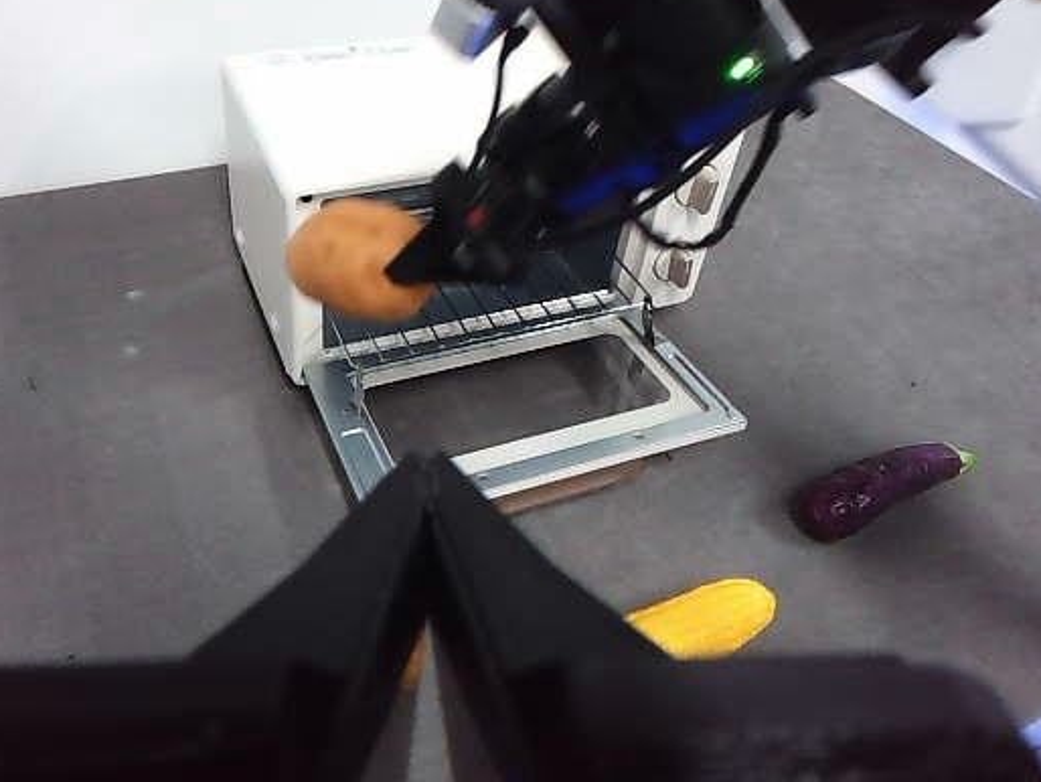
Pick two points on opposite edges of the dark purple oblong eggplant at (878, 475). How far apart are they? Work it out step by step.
Physical span ≈ 3.4 cm
Endpoints: (869, 457), (892, 502)
Apparent span = √((892 - 869)² + (502 - 457)²) = 51 px
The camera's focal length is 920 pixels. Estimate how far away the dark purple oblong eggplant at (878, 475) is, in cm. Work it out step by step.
Depth = focal length × physical span / apparent span = 920 × 3.4 / 51 = 61.3 cm
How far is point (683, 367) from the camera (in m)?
0.706
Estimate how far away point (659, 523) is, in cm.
64.8
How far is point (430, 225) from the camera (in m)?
0.430
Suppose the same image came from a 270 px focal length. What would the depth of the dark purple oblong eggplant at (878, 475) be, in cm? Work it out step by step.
Depth = focal length × physical span / apparent span = 270 × 3.4 / 51 = 18.0 cm
